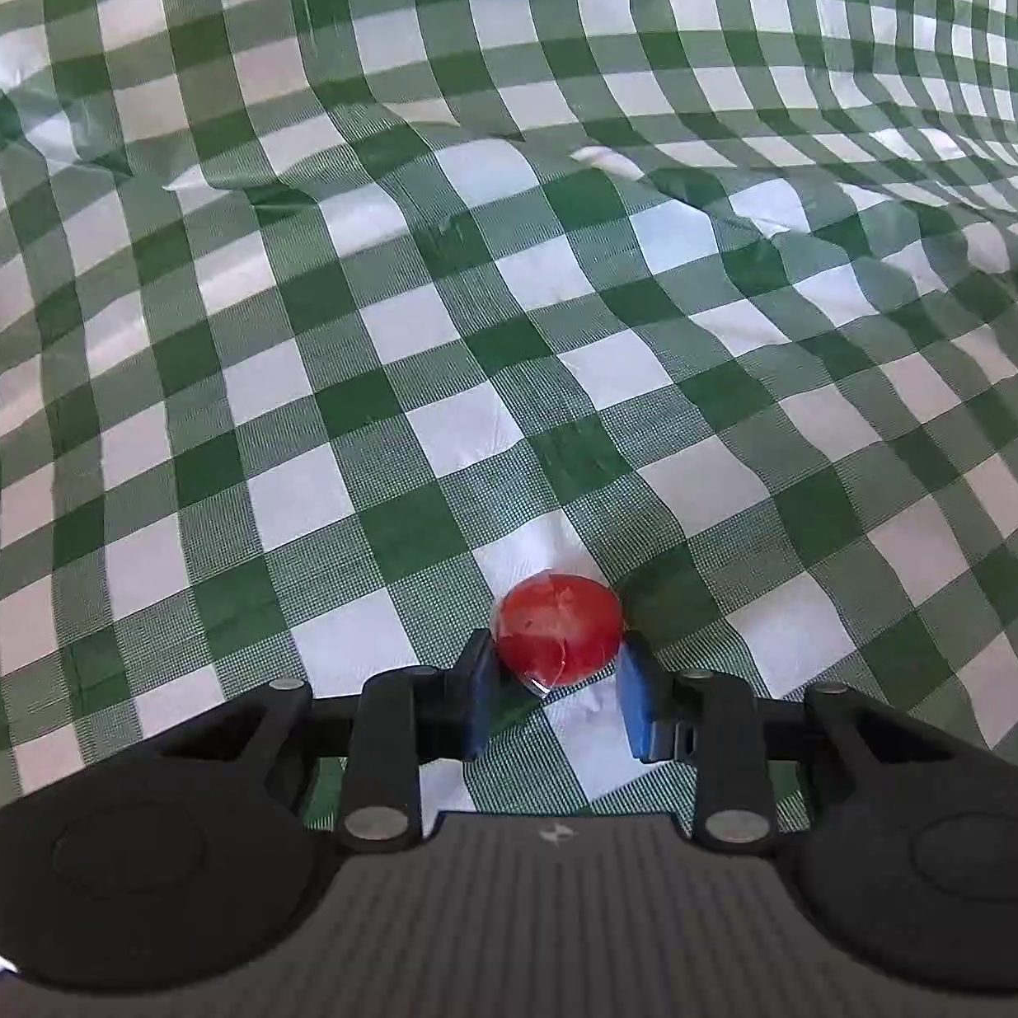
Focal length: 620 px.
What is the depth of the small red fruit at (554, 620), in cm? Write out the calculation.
True size ≈ 2.9 cm
Edges: (533, 575), (584, 681)
Size in the image = √((584 - 533)² + (681 - 575)²) = 118 px
Depth = focal length × true size / size in the image = 620 × 2.9 / 118 = 15.2 cm
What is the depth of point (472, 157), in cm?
22.2
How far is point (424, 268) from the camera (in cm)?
24.3
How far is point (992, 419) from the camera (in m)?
0.224
